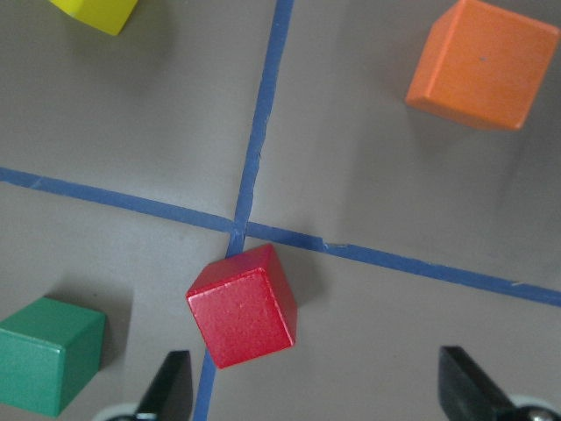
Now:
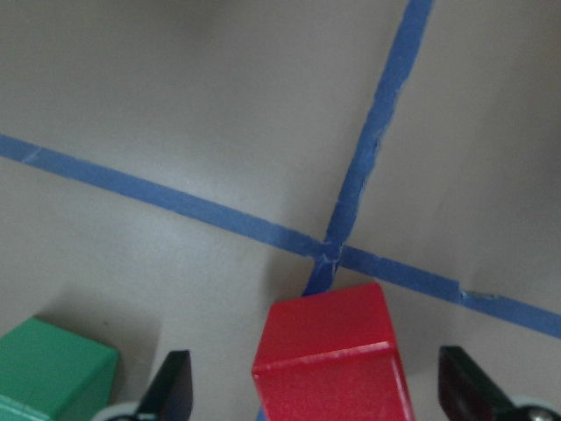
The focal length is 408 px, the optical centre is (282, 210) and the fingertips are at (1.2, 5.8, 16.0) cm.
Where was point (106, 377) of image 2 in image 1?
[98, 331]
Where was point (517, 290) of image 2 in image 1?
[358, 239]
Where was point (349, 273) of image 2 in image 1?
[253, 239]
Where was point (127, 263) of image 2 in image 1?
[106, 250]
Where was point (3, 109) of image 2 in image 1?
[15, 153]
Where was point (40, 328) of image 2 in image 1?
[48, 303]
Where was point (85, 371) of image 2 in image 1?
[83, 324]
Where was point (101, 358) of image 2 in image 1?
[93, 318]
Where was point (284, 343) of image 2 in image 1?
[207, 281]
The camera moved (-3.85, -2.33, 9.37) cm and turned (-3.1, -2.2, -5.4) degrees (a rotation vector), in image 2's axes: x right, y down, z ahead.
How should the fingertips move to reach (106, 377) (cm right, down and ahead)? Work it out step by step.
Same point in image 1: (98, 331)
Lens distortion: small
With the camera's turn undone = (98, 331) rotated by (3.1, 2.2, 5.4) degrees = (110, 289)
Parallax in y = 289 - 377 = -88 px
Pixels from centre = 289 - 210 = 79 px
Depth = (focal length * move down - pixels from centre * move ahead) / parallax = (408 * (-2.33) - 79 * 9.37) / (-88) = (-950.64 - 740.23) / (-88) = -1690.87 / (-88) = 19.2 cm
Right of the camera = (x - centre x) * depth / focal length = (106 - 282) * 19.2 / 408 = -8.3 cm
Down from the camera = (y - centre y) * depth / focal length = (377 - 210) * 19.2 / 408 = 7.9 cm
Offset = (right, down, depth) - fingertips = (-8.3, 7.9, 19.2) - (1.2, 5.8, 16.0) = (-9.5, 2.1, 3.2) cm
If I closed now, would that point be between the fingertips? no
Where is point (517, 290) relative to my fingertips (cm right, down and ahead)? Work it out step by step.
Same point in image 1: (358, 239)
Lens distortion: small
With the camera's turn undone = (358, 239) rotated by (3.1, 2.2, 5.4) degrees = (372, 225)
Parallax in x = 372 - 517 = -145 px
Pixels from centre = 372 - 282 = 90 px
Depth = (focal length * move right - pixels from centre * move ahead) / parallax = (408 * (-3.85) - 90 * 9.37) / (-145) = (-1570.8 - 843.3) / (-145) = -2414.1 / (-145) = 16.6 cm
Right of the camera = (x - centre x) * depth / focal length = (517 - 282) * 16.6 / 408 = 9.6 cm
Down from the camera = (y - centre y) * depth / focal length = (290 - 210) * 16.6 / 408 = 3.3 cm
Offset = (right, down, depth) - fingertips = (9.6, 3.3, 16.6) - (1.2, 5.8, 16.0) = (8.4, -2.5, 0.6) cm
If I closed now, would that point be between the fingertips? no
